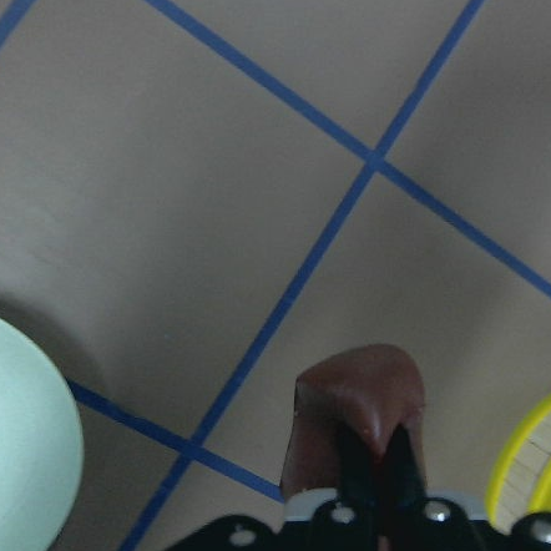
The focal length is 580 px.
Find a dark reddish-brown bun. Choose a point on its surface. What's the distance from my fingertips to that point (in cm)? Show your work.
Where the fingertips would meet: at (372, 465), depth: about 16.0 cm
Dark reddish-brown bun: at (354, 409), depth: about 14.5 cm
Ahead = object depth - fingertip depth = 14.5 - 16.0 = -1.5 cm
Right of the fingertips: about -0.6 cm
Down from the fingertips: about -2.0 cm
Distance = sqrt(ahead^2 + right^2 + down^2) = sqrt((-1.5)^2 + (-0.6)^2 + (-2.0)^2) = 2.6 cm
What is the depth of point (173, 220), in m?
0.388
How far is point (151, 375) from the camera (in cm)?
39.1
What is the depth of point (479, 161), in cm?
45.4
